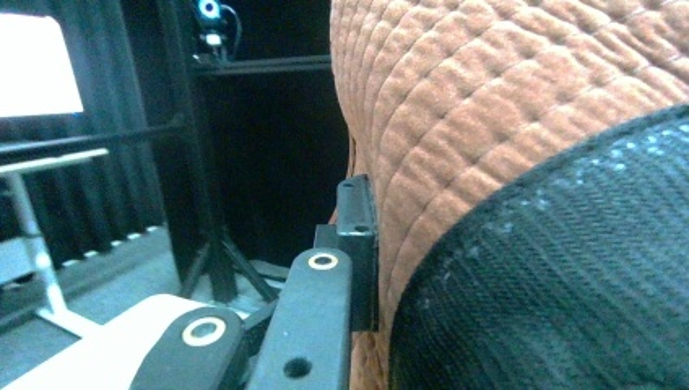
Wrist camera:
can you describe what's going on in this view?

a soft, stitched orange-brown cloth fills much of the upper right, with a dark mesh-like surface in front of it at the lower right. dark gripper parts with round holes reach up from the bottom. behind them on the left there's a bright white panel, a white stand, dark curtains and a black frame.

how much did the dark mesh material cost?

can't tell from a photo.

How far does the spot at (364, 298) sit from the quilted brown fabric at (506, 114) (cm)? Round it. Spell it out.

five centimetres

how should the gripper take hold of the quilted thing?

pinch a loose fold or edge of the cloth gently and lift slowly so it doesn't snag or tear.

